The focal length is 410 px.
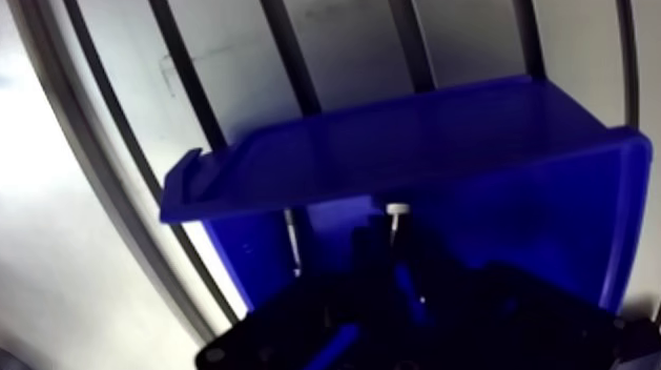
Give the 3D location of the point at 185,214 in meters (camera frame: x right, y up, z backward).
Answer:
(-0.047, -0.010, -0.124)

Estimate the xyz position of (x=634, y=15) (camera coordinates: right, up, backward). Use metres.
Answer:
(0.134, 0.075, -0.129)

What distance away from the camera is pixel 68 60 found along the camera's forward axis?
0.175 meters

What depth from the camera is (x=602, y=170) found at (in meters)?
0.110

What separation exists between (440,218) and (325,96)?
0.080 m

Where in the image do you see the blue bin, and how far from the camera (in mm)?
[405, 138], 129 mm

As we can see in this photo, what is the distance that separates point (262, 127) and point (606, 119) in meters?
0.163

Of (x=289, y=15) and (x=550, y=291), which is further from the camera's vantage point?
(x=289, y=15)

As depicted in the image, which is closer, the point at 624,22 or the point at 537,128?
the point at 537,128

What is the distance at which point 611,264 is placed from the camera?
11.2cm

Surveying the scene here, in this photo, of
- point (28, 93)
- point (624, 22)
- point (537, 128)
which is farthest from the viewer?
point (28, 93)

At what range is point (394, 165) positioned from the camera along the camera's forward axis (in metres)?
0.113

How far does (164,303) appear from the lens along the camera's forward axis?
23.9 cm

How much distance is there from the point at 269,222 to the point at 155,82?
89mm

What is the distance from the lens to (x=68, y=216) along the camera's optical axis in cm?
21.3

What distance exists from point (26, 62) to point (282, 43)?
141 mm

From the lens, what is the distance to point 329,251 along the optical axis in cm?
20.8

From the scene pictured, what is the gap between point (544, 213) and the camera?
0.581 feet
